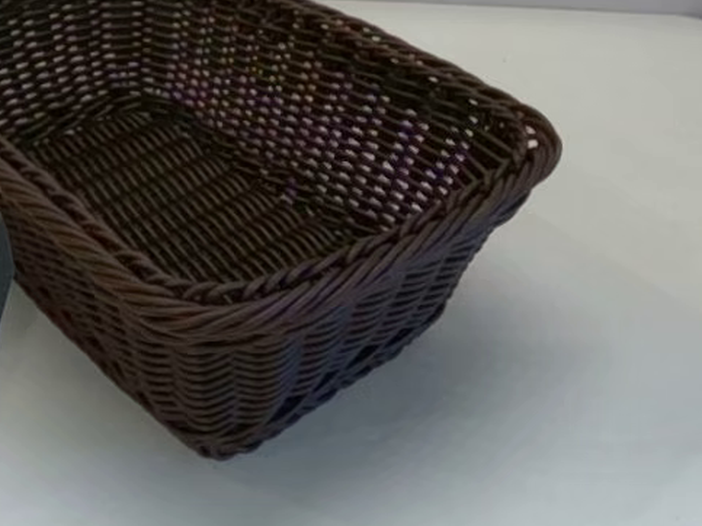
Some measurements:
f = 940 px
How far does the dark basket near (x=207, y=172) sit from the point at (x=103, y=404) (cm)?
16.8
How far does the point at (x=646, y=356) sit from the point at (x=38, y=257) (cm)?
27.5
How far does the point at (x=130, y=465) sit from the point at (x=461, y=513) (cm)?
13.4
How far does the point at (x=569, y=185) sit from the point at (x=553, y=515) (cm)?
23.8
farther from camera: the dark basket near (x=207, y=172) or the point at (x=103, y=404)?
dark basket near (x=207, y=172)
